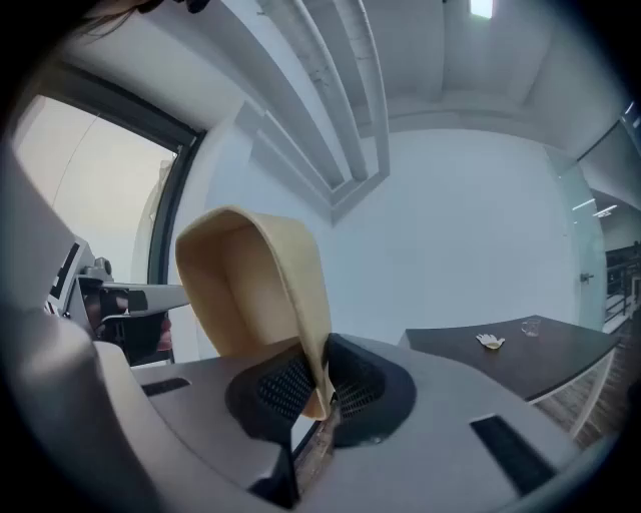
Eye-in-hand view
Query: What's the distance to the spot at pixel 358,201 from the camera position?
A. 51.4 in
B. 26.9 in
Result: A.
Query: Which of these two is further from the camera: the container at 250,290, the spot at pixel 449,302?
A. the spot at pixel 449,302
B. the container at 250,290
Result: A.
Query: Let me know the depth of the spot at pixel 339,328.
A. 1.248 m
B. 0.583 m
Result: A.
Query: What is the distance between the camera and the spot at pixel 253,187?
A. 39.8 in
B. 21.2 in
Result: B.
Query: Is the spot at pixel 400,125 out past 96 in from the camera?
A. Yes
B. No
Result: B.
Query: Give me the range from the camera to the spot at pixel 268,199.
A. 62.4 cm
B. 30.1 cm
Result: A.
